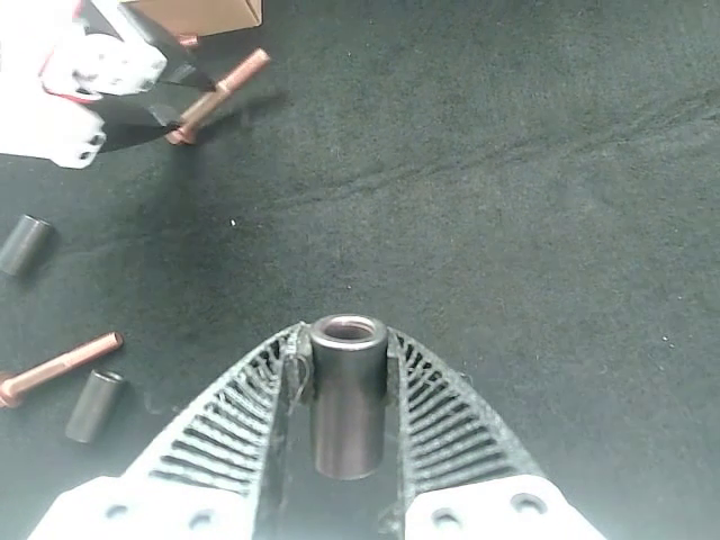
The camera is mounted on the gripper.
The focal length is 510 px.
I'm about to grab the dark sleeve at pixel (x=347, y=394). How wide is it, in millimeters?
18 mm.
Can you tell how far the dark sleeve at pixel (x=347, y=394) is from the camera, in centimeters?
12.4 cm.
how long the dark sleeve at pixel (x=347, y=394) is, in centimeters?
4.2 cm.
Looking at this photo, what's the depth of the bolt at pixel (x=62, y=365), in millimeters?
267 mm.
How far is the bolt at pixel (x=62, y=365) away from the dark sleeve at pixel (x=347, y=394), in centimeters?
21.3 cm.
